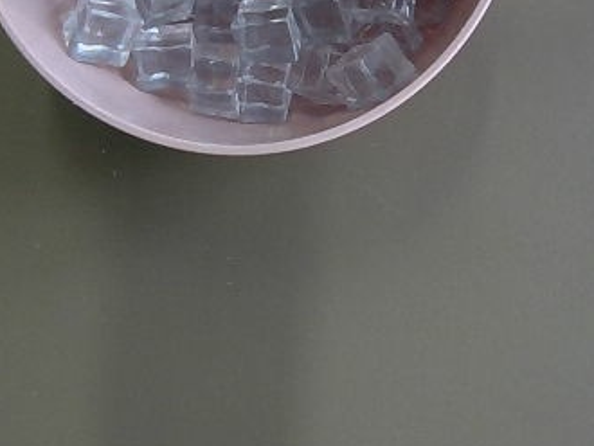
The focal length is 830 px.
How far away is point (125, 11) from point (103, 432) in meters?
0.194

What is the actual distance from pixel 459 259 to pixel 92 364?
0.177 metres

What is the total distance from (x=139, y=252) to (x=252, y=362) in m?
0.073

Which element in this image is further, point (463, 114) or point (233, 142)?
point (463, 114)

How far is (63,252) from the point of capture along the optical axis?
1.325 ft

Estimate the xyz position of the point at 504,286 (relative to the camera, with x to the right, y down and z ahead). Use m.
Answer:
(0.095, 0.030, 0.377)

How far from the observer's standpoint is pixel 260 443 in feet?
1.293

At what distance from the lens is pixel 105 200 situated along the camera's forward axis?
1.315ft

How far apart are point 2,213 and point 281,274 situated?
0.134 meters

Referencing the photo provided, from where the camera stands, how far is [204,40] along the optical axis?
0.340 m

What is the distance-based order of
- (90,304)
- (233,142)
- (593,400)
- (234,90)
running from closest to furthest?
(233,142), (234,90), (593,400), (90,304)

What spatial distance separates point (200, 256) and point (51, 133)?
0.091 meters

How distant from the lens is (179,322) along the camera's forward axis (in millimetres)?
398

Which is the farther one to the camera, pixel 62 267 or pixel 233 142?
pixel 62 267

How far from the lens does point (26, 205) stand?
40.6 cm

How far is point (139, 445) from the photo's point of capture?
0.402m

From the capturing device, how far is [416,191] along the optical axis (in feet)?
1.251

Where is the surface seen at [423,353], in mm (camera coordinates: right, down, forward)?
(58, 60, 383)

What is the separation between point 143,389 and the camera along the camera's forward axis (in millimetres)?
401

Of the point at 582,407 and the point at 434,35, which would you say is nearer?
the point at 434,35

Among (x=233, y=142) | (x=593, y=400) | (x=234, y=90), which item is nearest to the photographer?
(x=233, y=142)

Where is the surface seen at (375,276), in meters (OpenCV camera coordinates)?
(0.036, 0.024, 0.385)

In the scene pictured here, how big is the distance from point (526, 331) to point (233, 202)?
5.82 inches
